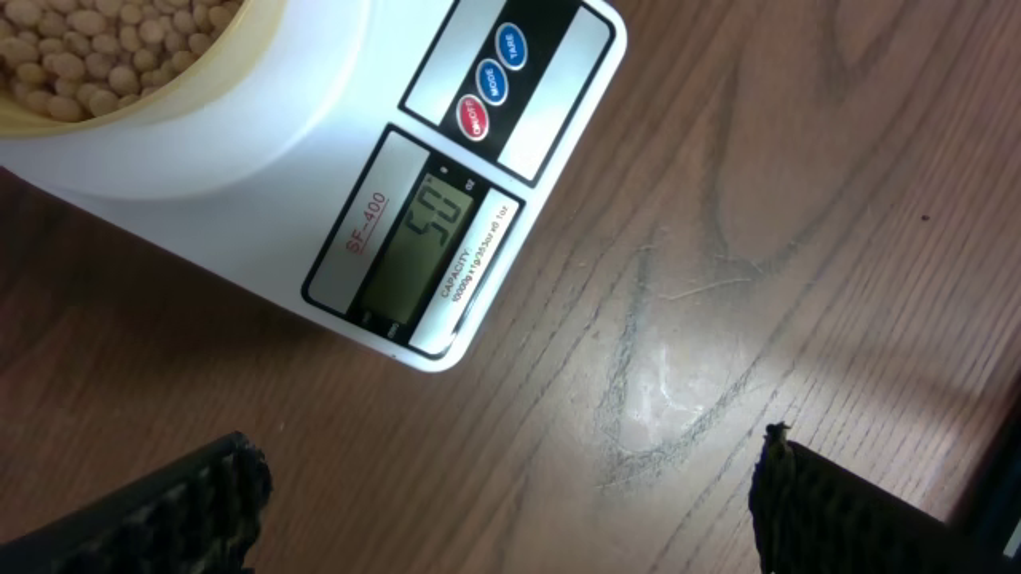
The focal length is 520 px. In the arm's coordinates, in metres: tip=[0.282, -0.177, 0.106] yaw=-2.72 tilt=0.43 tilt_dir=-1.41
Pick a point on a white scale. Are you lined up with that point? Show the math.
White scale: pixel (370, 231)
Where the gripper would land: (478, 359)
Gap right in the picture ≈ -0.038 m
Gap up in the picture ≈ 0.049 m
Picture right, in the arm's axes = (cos(yaw), sin(yaw)) = (cos(-2.72), sin(-2.72)) = (-0.912, -0.409)
Picture up, in the arm's axes = (-sin(yaw), cos(yaw)) = (0.409, -0.912)
Move = gap right * picture right + gap up * picture up = -0.038 * (-0.912, -0.409) + 0.049 * (0.409, -0.912) = (0.055, -0.029) m
Target = tip + move = (0.282, -0.177) + (0.055, -0.029) = (0.337, -0.206) m
Length of the move = sqrt(0.055^2 + (-0.029)^2) = 0.062 m
Lined up (within 0.02 m)? 0.062 >= 0.02, so no
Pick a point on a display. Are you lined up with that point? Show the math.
Display: pixel (437, 214)
Where the gripper would land: (478, 359)
Gap right in the picture ≈ -0.015 m
Gap up in the picture ≈ 0.056 m
Picture right, in the arm's axes = (cos(yaw), sin(yaw)) = (cos(-2.72), sin(-2.72)) = (-0.912, -0.409)
Picture up, in the arm's axes = (-sin(yaw), cos(yaw)) = (0.409, -0.912)
Move = gap right * picture right + gap up * picture up = -0.015 * (-0.912, -0.409) + 0.056 * (0.409, -0.912) = (0.037, -0.045) m
Target = tip + move = (0.282, -0.177) + (0.037, -0.045) = (0.319, -0.222) m
Length of the move = sqrt(0.037^2 + (-0.045)^2) = 0.058 m
Lined up (within 0.02 m)? 0.058 >= 0.02, so no
